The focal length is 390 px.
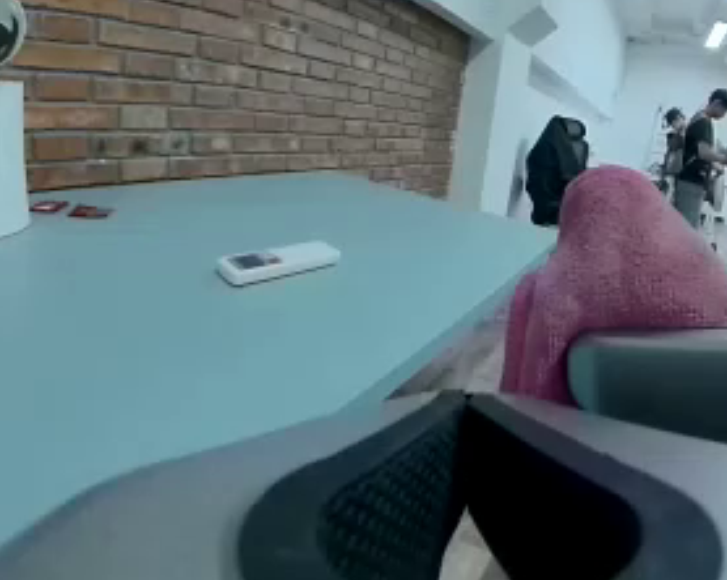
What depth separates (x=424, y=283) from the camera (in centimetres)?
53.1

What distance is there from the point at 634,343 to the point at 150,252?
1.919ft

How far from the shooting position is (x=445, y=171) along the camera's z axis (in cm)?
187.5

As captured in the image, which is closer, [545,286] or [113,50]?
[545,286]

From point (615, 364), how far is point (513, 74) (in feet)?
6.738

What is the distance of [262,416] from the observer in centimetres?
30.3

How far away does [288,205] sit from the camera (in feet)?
2.756

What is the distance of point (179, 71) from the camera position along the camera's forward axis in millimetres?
814

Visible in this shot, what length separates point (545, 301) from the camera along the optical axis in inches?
4.49

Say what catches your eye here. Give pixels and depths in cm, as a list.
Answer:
- remote control [275, 262]: 51.1 cm

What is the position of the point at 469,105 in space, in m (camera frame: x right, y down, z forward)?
(0.493, -0.891, 1.721)

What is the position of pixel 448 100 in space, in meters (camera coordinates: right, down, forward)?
(0.375, -0.883, 1.670)

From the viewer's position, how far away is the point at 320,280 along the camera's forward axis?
520 mm

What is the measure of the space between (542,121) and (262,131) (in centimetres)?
246.1

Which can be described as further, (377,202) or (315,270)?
(377,202)

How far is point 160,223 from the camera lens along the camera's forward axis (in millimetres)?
650

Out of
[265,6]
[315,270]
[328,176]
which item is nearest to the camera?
[315,270]

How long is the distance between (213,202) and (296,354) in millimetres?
534
